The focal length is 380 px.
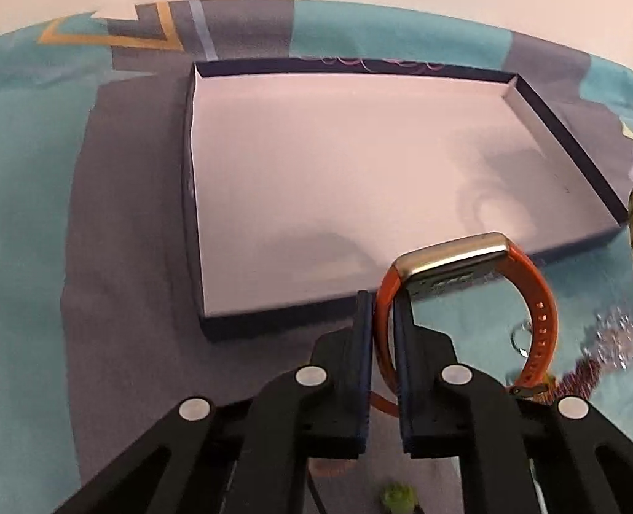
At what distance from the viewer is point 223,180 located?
21.7 cm

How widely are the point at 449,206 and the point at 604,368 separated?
15.1 cm

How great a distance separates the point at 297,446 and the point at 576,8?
538mm

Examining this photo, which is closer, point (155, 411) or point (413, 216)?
point (155, 411)

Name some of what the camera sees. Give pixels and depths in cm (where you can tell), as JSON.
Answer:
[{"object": "small ring", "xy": [521, 339]}, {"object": "dark blue box", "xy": [278, 323], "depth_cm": 16.6}, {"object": "clear bead bracelet", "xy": [613, 339]}, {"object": "orange watch band", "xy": [539, 308]}]

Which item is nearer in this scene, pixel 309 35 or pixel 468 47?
pixel 309 35

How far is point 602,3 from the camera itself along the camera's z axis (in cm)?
30.6

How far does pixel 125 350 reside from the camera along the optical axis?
0.16 metres

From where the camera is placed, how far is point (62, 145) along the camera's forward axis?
21.7cm

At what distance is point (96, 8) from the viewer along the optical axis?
24.0 cm

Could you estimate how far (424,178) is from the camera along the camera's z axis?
24.2cm

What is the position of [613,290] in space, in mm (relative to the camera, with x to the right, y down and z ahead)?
(212, 33, 212)

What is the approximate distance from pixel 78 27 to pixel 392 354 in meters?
0.34

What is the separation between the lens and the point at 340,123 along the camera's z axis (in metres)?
0.26

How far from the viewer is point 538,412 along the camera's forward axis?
0.231ft

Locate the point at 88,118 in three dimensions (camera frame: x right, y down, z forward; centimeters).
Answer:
(-17.3, -9.2, 22.9)

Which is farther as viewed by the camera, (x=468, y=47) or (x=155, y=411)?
(x=468, y=47)

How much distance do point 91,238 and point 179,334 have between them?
7.7cm
